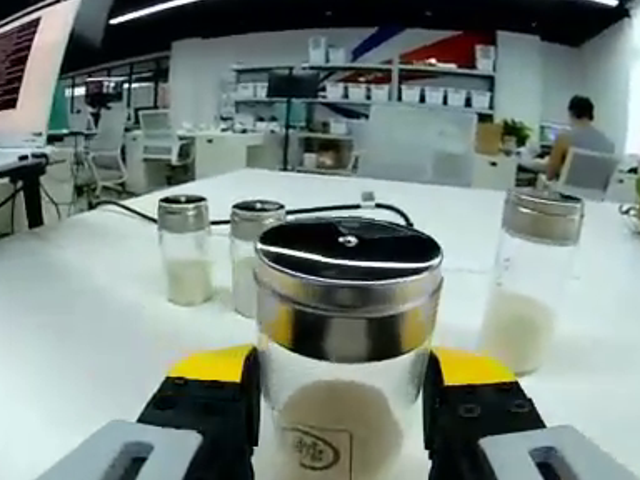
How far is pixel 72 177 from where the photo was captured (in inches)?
60.64

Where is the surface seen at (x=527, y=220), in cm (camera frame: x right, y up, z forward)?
(12.2, 0.8, 18.2)

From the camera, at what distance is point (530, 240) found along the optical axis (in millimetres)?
182

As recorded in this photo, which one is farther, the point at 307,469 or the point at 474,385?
the point at 307,469

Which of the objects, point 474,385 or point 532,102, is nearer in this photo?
point 474,385

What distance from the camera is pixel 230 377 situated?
90 mm

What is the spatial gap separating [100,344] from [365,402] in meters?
0.23

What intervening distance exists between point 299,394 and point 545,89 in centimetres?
546.4

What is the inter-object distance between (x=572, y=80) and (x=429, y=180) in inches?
179.43

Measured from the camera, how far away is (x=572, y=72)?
3.72 m

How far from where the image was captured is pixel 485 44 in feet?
13.51

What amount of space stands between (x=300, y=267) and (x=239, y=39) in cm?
606.4

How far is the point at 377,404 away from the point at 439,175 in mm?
1289

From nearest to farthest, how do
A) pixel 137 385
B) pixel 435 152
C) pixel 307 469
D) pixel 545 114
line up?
pixel 307 469, pixel 137 385, pixel 435 152, pixel 545 114

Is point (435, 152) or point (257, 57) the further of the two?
point (257, 57)

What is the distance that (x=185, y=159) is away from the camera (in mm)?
3482

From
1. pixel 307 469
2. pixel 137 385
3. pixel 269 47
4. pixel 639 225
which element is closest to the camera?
pixel 307 469

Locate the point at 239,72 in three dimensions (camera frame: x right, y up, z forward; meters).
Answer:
(-1.362, 2.679, 5.145)

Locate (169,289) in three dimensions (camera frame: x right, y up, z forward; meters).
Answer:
(-0.135, -0.047, 0.293)

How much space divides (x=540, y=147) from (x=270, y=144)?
3.02 m

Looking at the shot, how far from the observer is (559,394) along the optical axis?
17.9 cm

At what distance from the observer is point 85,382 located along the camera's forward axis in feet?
0.59

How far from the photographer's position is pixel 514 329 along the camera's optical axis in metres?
0.20
